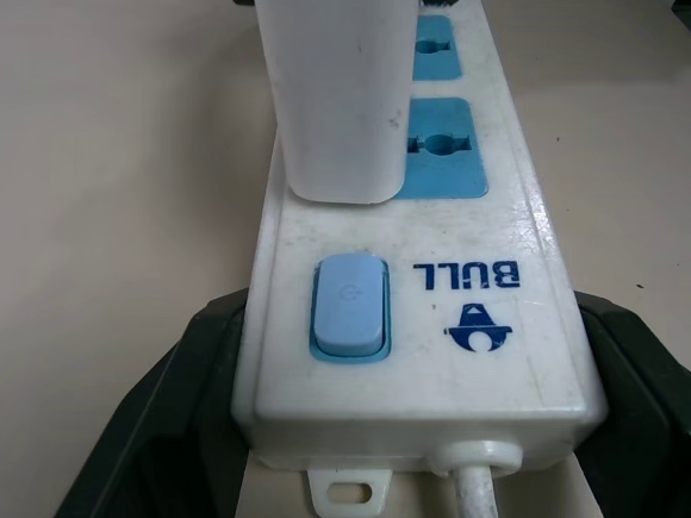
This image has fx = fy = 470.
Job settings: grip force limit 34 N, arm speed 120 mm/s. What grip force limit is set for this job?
34 N
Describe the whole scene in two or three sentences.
A scuffed white power strip lies on a plain, pale surface, with its printed logo upside down to the camera. A white block-shaped adapter is plugged in beyond the blue switch, and a white cord leaves the near end. Dark gripper fingers sit on either side of the strip.
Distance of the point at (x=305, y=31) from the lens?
Roughly 2.7 inches
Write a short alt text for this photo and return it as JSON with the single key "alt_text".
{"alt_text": "A white BULL power strip with blue sockets and a blue switch, with a white plug-in adapter on it, between dark gripper fingers."}
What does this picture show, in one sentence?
A white power strip with blue sockets and a blue switch sits between two dark gripper fingers, with a white adapter plugged into it.
